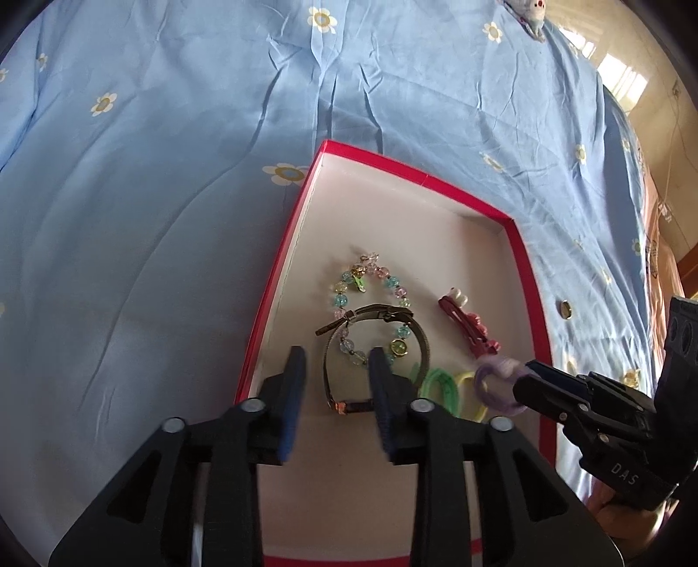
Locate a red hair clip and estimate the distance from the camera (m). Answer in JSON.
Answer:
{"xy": [467, 325], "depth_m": 0.171}

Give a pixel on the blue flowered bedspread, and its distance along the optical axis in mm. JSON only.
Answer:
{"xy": [174, 175], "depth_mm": 187}

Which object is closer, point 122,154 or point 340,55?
point 122,154

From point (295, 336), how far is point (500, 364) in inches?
4.85

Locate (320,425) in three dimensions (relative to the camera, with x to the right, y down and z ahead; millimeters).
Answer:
(-8, 72, 125)

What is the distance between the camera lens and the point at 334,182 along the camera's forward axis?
215 mm

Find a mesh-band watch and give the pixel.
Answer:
(388,340)

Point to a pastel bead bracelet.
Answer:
[371, 279]

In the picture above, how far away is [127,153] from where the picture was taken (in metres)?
0.19

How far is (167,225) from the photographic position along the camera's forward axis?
0.493ft

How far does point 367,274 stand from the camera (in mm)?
179

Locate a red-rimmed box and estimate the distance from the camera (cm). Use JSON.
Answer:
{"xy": [530, 279], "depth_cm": 20.0}

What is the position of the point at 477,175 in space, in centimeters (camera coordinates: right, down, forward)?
(17.9, -14.1, 28.7)

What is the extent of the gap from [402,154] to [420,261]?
13.6 centimetres

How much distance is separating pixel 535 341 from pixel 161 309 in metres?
0.27

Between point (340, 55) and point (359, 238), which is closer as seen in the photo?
point (359, 238)

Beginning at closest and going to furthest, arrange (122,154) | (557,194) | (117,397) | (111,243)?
(117,397) < (111,243) < (122,154) < (557,194)

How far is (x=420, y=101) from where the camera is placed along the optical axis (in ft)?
1.04

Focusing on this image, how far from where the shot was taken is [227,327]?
0.13 m

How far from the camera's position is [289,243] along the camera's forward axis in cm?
15.2

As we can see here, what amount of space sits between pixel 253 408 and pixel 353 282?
111 mm

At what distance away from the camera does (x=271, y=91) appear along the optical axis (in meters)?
0.27
